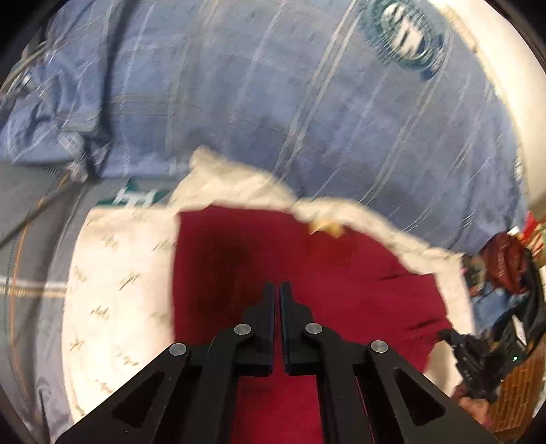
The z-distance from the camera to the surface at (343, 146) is 24.2 centimetres.
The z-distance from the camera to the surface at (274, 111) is 20.7 centimetres.
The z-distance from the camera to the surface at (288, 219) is 26.8 centimetres.
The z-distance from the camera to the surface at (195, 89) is 17.5 centimetres.
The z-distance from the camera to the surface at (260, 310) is 8.8 centimetres.
